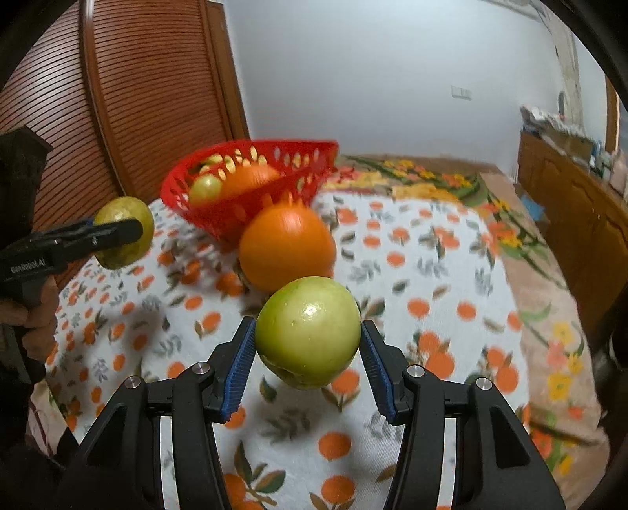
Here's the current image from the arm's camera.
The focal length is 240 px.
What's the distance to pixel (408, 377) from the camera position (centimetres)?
7.3 cm.
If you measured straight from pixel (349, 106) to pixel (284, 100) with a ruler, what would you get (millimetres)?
603 mm.
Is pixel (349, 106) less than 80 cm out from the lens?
No.
